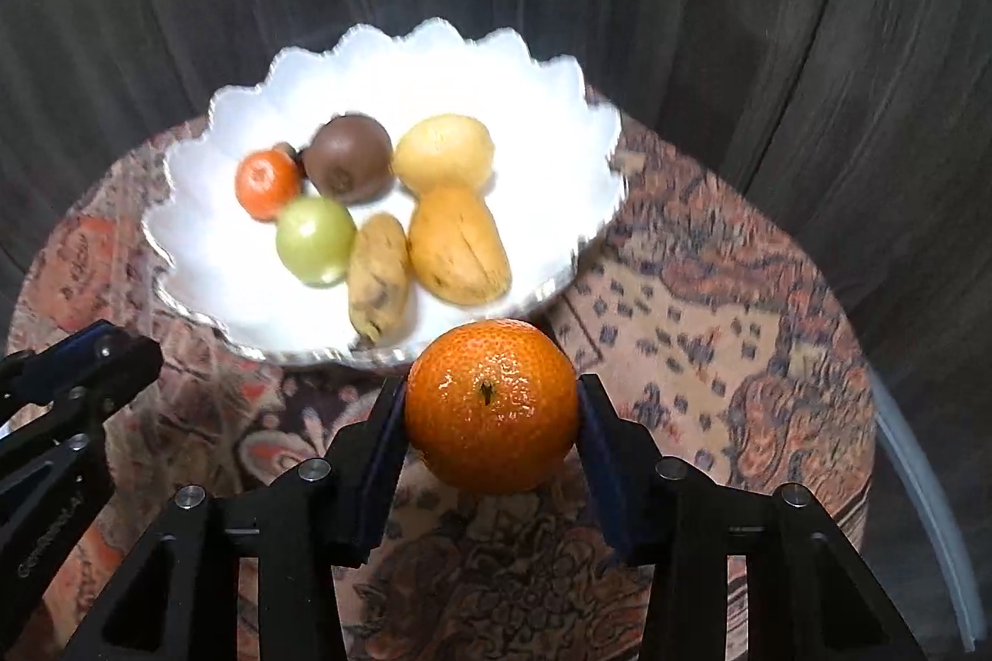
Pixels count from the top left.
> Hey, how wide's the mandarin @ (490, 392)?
4.2 centimetres.
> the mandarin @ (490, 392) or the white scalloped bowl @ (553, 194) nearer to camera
The mandarin.
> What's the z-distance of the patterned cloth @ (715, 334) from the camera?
22.3 centimetres.
